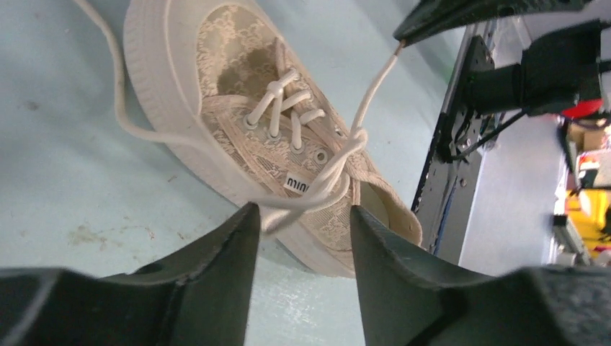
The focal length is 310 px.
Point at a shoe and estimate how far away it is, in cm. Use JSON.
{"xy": [234, 102], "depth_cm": 17.2}
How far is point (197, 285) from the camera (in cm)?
6.6
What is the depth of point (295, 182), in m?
0.188
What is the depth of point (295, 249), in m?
0.240
